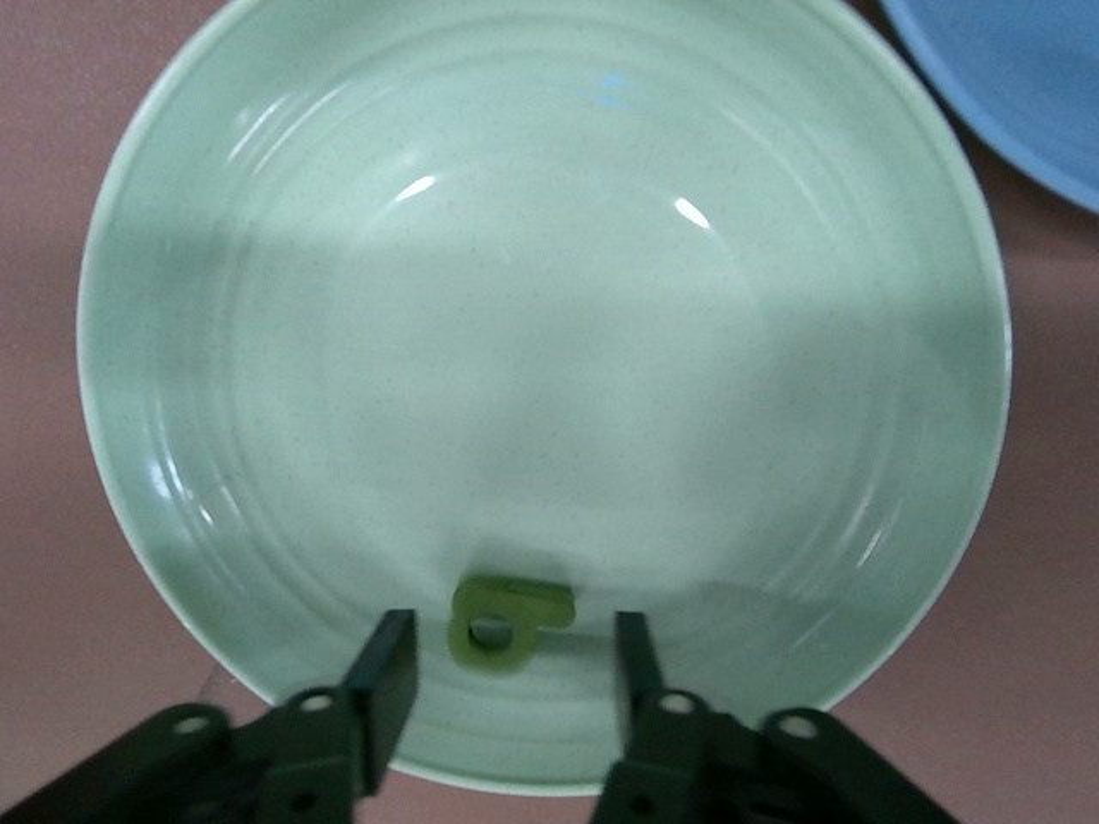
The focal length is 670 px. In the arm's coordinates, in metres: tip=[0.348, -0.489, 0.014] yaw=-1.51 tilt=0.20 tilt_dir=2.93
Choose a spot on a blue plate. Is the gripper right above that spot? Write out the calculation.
Blue plate: pixel (1013, 64)
Going straight down, the gripper lands at: (517, 646)
Offset right in the picture: about 0.101 m
Offset up in the picture: about 0.133 m
Picture right, in the arm's axes = (cos(yaw), sin(yaw)) = (cos(-1.51), sin(-1.51)) = (0.061, -0.998)
Picture up, in the arm's axes = (-sin(yaw), cos(yaw)) = (0.998, 0.061)
Move = offset right * picture right + offset up * picture up = 0.101 * (0.061, -0.998) + 0.133 * (0.998, 0.061) = (0.139, -0.093) m
New position = tip + move = (0.348, -0.489) + (0.139, -0.093) = (0.487, -0.582) m
Length of the move = sqrt(0.139^2 + (-0.093)^2) = 0.167 m
Lined up (within 0.02 m)? 0.167 >= 0.02, so no
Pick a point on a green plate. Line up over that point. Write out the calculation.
Green plate: pixel (608, 301)
Going straight down, the gripper lands at: (517, 646)
Offset right in the picture: about 0.024 m
Offset up in the picture: about 0.089 m
Picture right, in the arm's axes = (cos(yaw), sin(yaw)) = (cos(-1.51), sin(-1.51)) = (0.061, -0.998)
Picture up, in the arm's axes = (-sin(yaw), cos(yaw)) = (0.998, 0.061)
Move = offset right * picture right + offset up * picture up = 0.024 * (0.061, -0.998) + 0.089 * (0.998, 0.061) = (0.090, -0.019) m
New position = tip + move = (0.348, -0.489) + (0.090, -0.019) = (0.438, -0.508) m
Length of the move = sqrt(0.090^2 + (-0.019)^2) = 0.092 m
Lined up before the move (within 0.02 m)? 0.092 >= 0.02, so no
